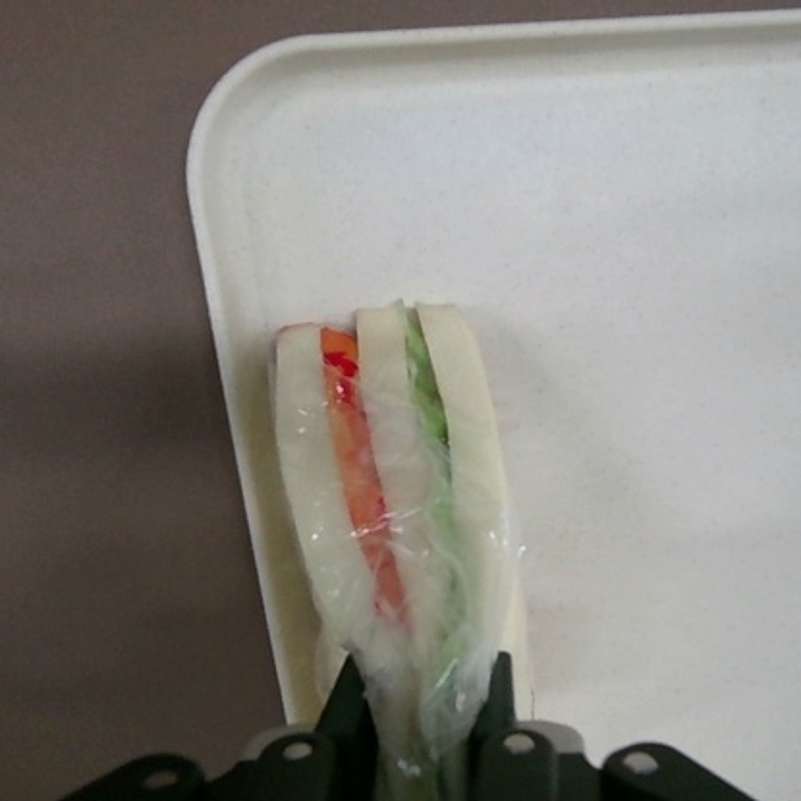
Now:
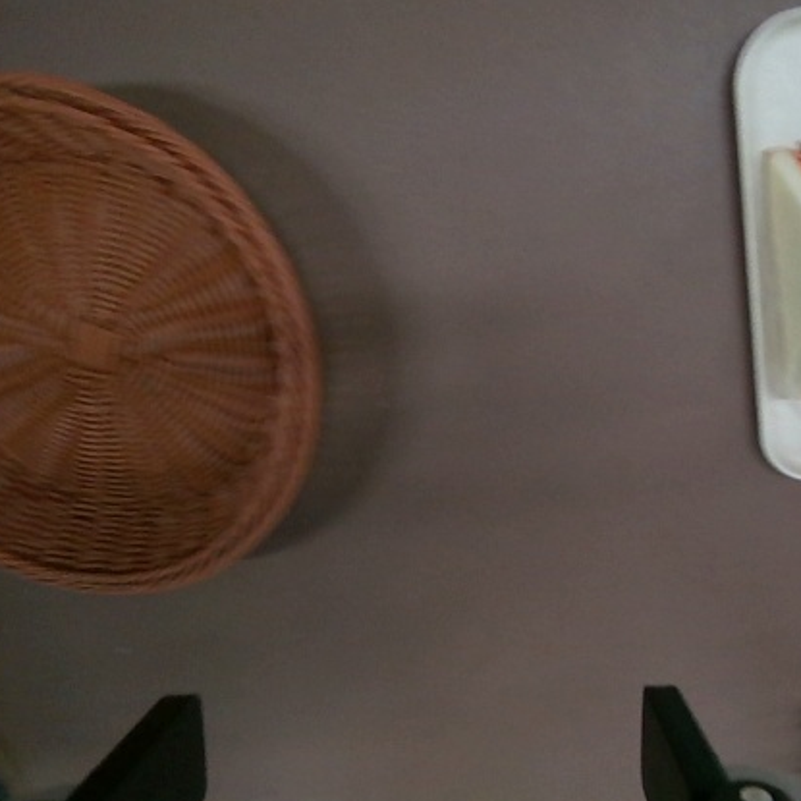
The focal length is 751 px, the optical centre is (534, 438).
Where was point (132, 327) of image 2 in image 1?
out of view
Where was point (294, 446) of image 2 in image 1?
out of view
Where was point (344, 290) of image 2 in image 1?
out of view
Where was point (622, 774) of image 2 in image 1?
out of view
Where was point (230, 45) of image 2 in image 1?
out of view
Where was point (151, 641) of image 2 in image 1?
out of view
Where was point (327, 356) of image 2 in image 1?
out of view
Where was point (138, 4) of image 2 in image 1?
out of view
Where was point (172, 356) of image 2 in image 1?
out of view
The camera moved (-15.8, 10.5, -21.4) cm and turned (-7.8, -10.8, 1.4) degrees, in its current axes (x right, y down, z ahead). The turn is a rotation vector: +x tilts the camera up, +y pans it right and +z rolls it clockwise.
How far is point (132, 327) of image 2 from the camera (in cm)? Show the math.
Match in image 1: out of view, so can't triangulate
Depth by eye ≈ 45.1 cm
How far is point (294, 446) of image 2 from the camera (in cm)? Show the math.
Match in image 1: out of view, so can't triangulate
Depth by eye ≈ 42.6 cm
